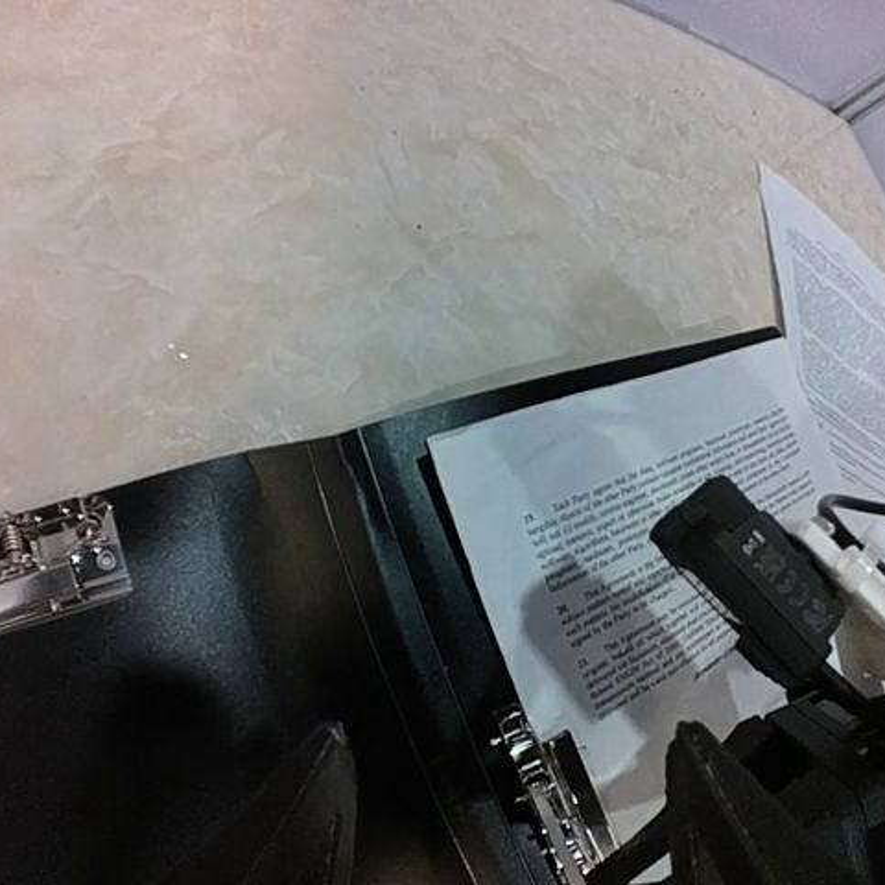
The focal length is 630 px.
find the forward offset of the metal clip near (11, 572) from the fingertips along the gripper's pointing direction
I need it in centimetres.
4.6

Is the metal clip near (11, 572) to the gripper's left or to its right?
left

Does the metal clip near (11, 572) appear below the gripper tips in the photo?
no

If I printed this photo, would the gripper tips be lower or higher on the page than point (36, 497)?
lower

